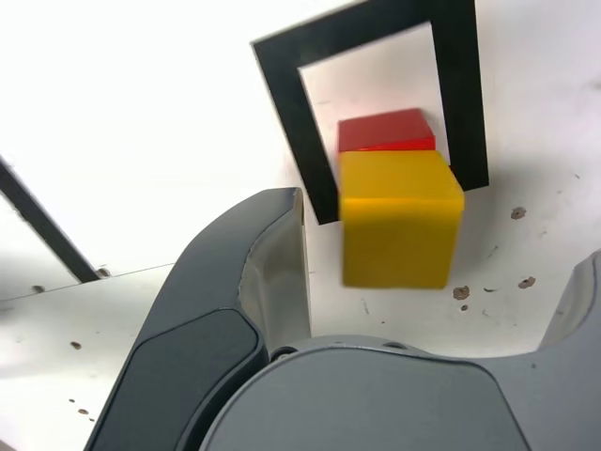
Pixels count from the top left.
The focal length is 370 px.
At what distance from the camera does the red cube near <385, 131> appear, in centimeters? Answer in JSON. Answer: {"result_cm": 16.4}
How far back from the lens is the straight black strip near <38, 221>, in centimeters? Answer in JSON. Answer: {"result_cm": 24.4}
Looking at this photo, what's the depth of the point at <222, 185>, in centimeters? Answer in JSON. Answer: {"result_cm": 21.5}
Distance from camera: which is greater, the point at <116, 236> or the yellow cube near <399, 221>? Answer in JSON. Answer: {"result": "point at <116, 236>"}
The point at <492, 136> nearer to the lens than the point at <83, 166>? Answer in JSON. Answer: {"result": true}
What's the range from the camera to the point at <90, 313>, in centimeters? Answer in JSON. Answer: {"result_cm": 29.3}
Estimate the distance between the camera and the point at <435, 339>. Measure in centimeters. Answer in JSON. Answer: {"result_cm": 27.0}
